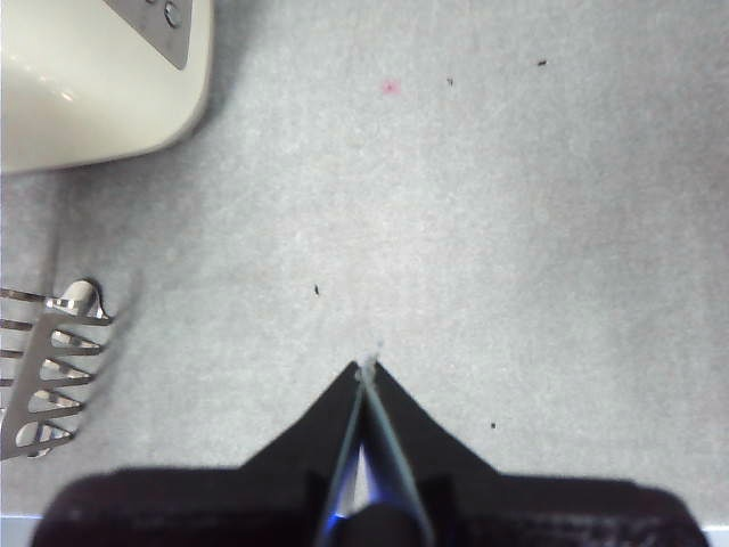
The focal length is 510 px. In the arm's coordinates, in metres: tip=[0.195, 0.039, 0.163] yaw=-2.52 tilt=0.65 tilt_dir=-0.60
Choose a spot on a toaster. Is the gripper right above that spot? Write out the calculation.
Toaster: at (91, 81)
Spot straight below the gripper: (441, 382)
Error right in the picture ≈ -0.157 m
Error up in the picture ≈ 0.143 m
Picture right, in the arm's axes = (cos(yaw), sin(yaw)) = (cos(-2.52), sin(-2.52)) = (-0.813, -0.582)
Picture up, in the arm's axes = (-sin(yaw), cos(yaw)) = (0.582, -0.813)
Move = error right * picture right + error up * picture up = -0.157 * (-0.813, -0.582) + 0.143 * (0.582, -0.813) = (0.211, -0.025) m
New position = tip + move = (0.195, 0.039) + (0.211, -0.025) = (0.406, 0.014) m
Distance to move = sqrt(0.211^2 + (-0.025)^2) = 0.212 m
Lined up (within 0.02 m)? 0.212 >= 0.02, so no
